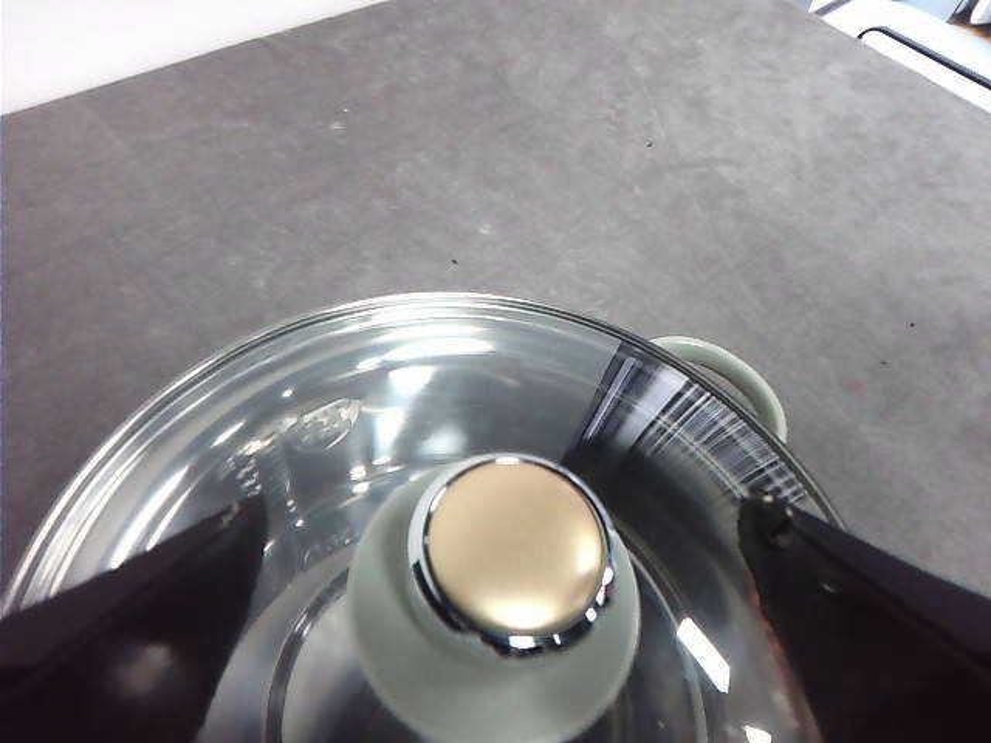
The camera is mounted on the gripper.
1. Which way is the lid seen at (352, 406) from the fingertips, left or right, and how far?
5.4 centimetres to the left to line up with the lid seen at (352, 406).
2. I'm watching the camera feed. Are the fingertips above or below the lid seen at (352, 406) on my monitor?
The fingertips appear below the lid seen at (352, 406) in the frame.
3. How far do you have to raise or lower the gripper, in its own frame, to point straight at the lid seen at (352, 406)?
For the arm to point straight at the lid seen at (352, 406), its up/down shift in the gripper's frame is 2.6 centimetres down.
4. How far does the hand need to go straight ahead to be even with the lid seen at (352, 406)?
Still 11.2 centimetres.
